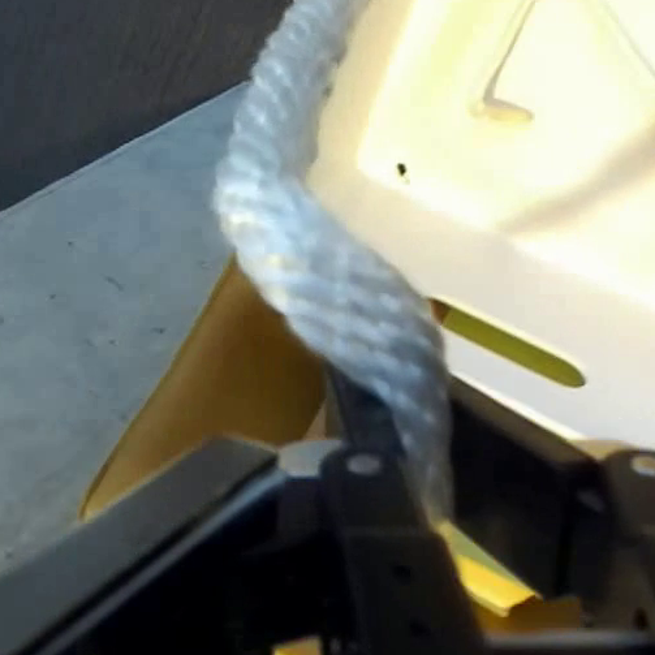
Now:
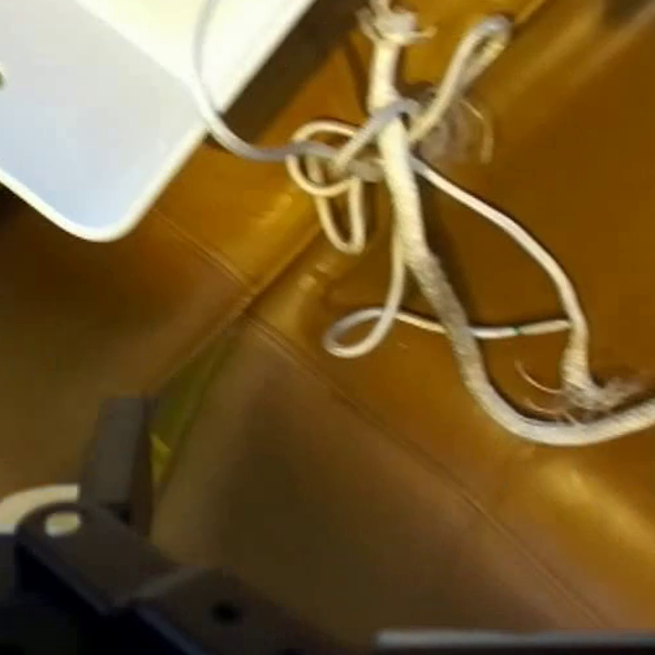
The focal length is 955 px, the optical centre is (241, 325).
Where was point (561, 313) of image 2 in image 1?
out of view
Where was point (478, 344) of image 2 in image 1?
out of view
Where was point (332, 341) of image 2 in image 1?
out of view
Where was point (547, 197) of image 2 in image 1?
out of view
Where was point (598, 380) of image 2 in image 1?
out of view
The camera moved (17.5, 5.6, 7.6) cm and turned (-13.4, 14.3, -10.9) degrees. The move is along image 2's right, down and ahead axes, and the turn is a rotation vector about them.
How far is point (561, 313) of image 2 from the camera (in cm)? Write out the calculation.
In image 1: out of view, so can't triangulate
Depth ≈ 56.7 cm
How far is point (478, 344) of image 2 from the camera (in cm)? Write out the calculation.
In image 1: out of view, so can't triangulate
Depth ≈ 59.4 cm
